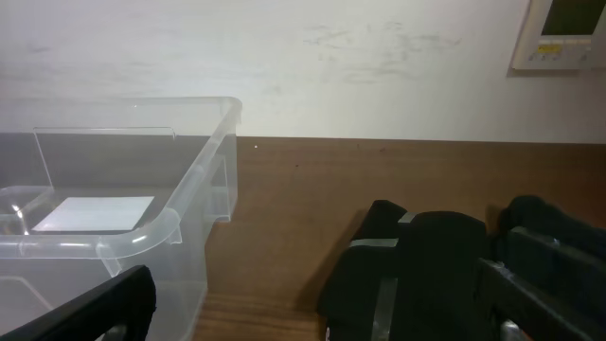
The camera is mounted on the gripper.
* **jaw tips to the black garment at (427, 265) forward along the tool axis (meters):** 0.131
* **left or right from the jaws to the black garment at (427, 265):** right
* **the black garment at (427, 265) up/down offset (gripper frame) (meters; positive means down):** 0.111
